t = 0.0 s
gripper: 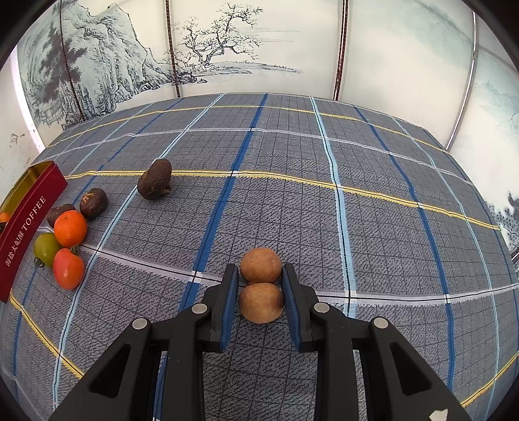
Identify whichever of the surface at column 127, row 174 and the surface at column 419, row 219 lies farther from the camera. the surface at column 127, row 174
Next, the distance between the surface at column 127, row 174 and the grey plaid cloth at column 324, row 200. roughly 0.226 metres
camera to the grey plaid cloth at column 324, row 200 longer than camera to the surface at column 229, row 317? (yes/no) yes
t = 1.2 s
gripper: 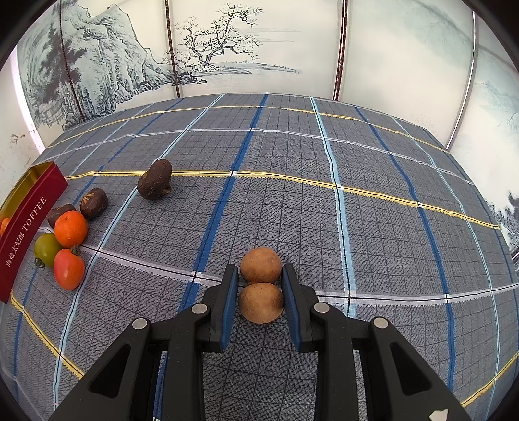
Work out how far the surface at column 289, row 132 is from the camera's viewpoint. roughly 0.254 metres
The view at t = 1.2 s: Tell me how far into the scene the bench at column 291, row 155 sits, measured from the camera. roughly 0.215 metres
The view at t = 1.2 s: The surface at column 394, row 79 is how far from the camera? roughly 0.360 metres
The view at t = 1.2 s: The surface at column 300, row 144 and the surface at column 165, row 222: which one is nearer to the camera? the surface at column 165, row 222
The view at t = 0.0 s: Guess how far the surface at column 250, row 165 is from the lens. roughly 0.202 metres
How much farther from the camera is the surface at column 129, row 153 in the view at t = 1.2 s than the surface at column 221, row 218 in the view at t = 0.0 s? 0.084 metres
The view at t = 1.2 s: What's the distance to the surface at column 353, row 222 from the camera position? roughly 0.153 metres
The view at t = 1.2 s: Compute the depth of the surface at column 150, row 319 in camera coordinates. roughly 0.104 metres
